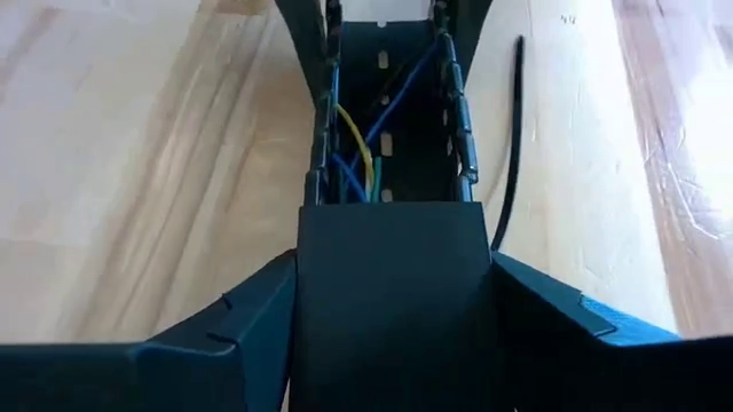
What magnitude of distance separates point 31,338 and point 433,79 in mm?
169

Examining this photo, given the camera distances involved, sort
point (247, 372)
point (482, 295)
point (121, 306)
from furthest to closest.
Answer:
point (121, 306) → point (482, 295) → point (247, 372)

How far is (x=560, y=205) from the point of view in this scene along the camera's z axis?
0.477 feet

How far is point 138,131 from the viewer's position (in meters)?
0.161

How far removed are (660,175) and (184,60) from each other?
0.216m

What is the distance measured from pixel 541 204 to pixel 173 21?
0.638 ft

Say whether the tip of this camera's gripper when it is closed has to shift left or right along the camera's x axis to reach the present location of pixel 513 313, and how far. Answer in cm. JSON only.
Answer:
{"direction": "right", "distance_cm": 2.2}

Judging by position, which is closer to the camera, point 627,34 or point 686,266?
point 686,266

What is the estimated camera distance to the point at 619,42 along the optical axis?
17.6 cm

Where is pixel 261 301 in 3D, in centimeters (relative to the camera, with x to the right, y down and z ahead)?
(-2.0, 1.8, 7.2)

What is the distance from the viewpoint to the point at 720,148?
15.4 centimetres

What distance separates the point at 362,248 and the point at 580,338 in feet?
0.155

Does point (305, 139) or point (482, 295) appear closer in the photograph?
point (482, 295)

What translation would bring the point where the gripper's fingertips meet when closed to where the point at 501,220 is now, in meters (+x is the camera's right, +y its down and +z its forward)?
(0.042, -0.013, 0.034)

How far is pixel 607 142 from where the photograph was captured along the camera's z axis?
15.6cm

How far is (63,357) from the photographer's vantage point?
3.3 cm

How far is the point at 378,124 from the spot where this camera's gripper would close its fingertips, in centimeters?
5.1

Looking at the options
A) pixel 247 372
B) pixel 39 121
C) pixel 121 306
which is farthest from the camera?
pixel 39 121

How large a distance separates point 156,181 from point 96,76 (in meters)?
0.069

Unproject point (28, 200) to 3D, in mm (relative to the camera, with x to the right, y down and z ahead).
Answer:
(-137, -2, 149)

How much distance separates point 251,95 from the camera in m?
0.168

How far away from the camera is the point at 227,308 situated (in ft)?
0.224

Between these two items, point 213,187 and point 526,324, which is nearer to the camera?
point 526,324

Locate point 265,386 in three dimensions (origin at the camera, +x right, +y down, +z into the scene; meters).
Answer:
(-0.019, 0.034, 0.071)

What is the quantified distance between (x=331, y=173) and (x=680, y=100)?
0.163 meters

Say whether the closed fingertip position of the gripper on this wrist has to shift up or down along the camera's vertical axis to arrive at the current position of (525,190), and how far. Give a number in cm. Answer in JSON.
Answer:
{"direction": "up", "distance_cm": 2.5}

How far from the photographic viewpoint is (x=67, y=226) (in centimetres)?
14.5
